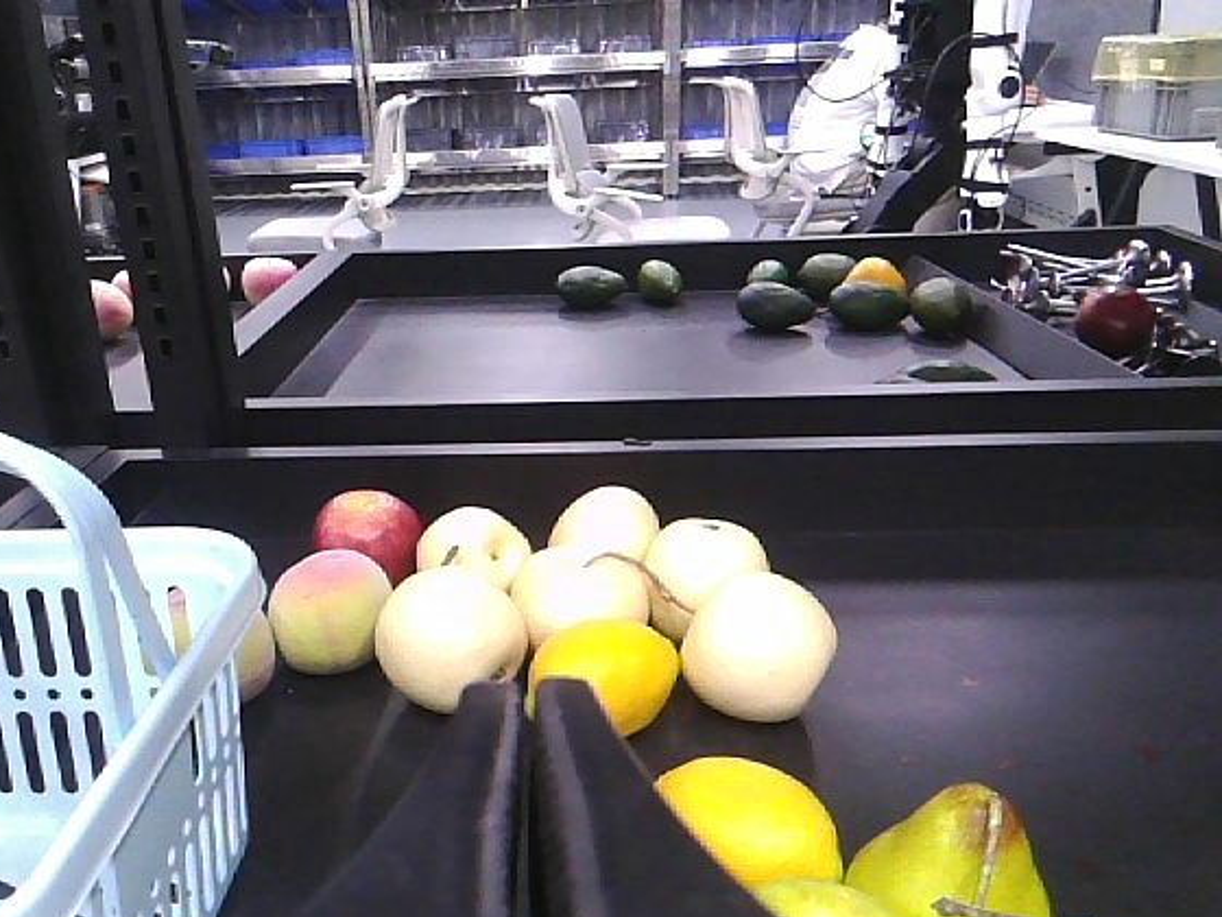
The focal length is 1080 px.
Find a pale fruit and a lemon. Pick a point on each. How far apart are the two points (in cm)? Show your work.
Pale fruit: pixel (764, 638), depth ≈ 56.6 cm
Lemon: pixel (627, 660), depth ≈ 56.8 cm
Difference across the image ≈ 7.3 cm
Depth difference = 56.8 - 56.6 = 0.2 cm
Straight-line distance = √(difference across the image² + depth difference²) = √(7.3² + 0.2²) = 7.3 cm
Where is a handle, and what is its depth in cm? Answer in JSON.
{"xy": [90, 518], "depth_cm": 33.1}
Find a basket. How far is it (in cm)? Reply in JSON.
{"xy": [36, 802], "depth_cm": 53.6}
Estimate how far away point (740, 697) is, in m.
0.57
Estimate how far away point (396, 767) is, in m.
0.57
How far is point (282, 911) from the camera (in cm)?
48.2
